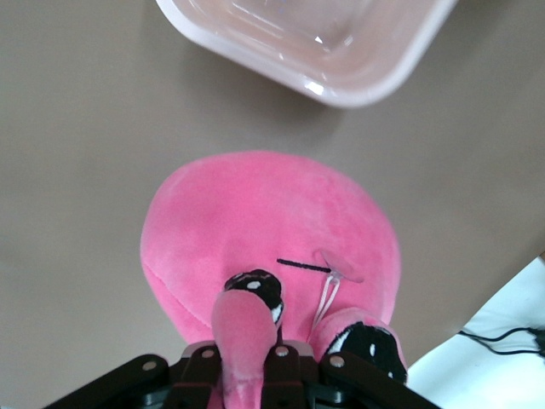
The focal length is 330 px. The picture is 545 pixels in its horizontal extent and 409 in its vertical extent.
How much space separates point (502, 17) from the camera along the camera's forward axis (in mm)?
383

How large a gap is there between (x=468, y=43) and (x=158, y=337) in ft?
2.424

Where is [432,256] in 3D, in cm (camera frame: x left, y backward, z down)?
(-27.1, -56.4, 8.8)

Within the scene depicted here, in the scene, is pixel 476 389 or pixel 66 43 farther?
pixel 476 389

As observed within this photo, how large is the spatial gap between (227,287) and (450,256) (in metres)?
0.492

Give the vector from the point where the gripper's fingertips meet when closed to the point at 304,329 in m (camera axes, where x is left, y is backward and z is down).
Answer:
(-0.034, -0.096, 0.038)

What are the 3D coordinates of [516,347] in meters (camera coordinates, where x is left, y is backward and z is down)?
(-0.503, -0.679, 0.294)

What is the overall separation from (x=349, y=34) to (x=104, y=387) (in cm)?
41.5

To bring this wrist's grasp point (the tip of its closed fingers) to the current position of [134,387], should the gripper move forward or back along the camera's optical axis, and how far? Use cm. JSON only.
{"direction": "back", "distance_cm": 6.4}

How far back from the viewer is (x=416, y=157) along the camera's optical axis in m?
0.474

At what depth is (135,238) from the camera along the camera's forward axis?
0.560m

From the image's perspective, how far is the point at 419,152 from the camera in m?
0.471

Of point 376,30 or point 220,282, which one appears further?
point 376,30

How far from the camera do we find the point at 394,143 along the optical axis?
464mm

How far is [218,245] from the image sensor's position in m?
0.273

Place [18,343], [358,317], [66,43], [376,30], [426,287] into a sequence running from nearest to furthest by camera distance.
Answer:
[358,317] → [376,30] → [66,43] → [426,287] → [18,343]

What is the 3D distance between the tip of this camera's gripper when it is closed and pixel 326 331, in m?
0.063

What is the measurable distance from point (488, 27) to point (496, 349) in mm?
628

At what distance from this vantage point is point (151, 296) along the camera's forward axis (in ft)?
2.065

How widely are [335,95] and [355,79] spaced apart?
0.132 ft

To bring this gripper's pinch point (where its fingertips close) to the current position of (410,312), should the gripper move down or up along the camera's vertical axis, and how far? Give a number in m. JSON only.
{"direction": "down", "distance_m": 0.146}

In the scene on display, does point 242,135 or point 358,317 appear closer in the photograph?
point 358,317

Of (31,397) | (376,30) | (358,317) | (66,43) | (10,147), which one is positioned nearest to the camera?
(358,317)

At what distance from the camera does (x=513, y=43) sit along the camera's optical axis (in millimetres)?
396

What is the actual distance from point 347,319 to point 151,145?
379mm

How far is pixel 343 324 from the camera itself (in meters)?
0.216

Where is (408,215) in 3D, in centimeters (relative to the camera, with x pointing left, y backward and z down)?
(-21.3, -52.3, 1.5)
